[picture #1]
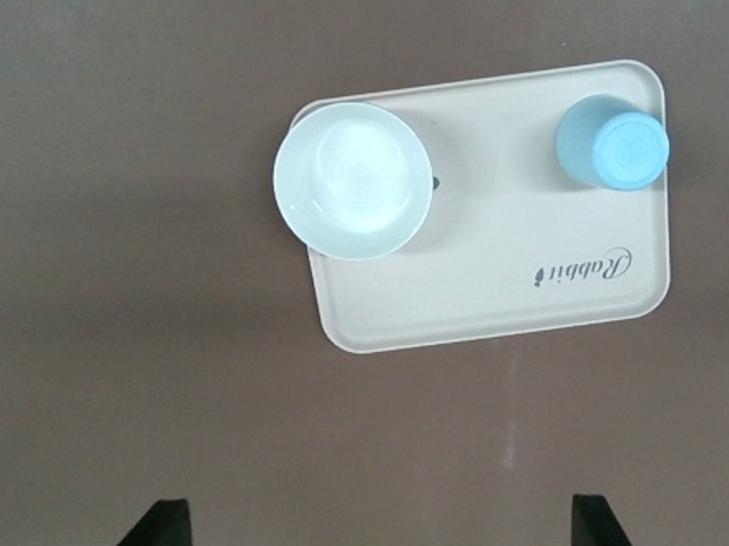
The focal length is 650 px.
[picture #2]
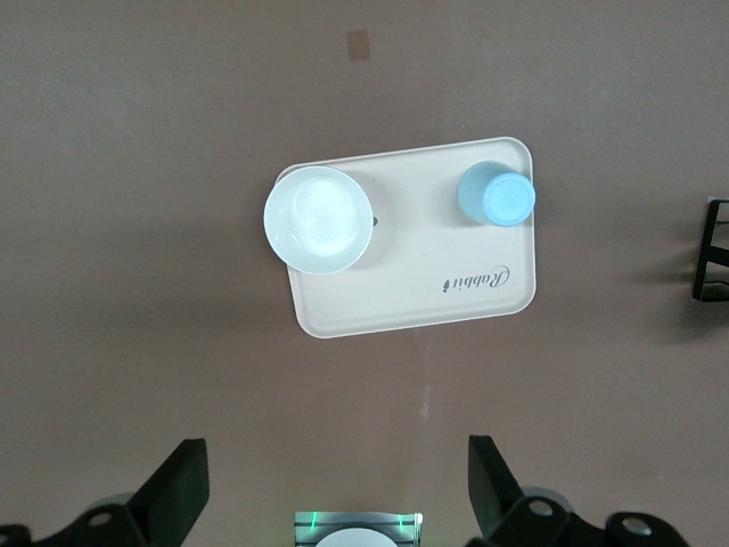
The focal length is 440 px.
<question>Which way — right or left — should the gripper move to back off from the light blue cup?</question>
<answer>left</answer>
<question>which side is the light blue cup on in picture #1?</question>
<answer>right</answer>
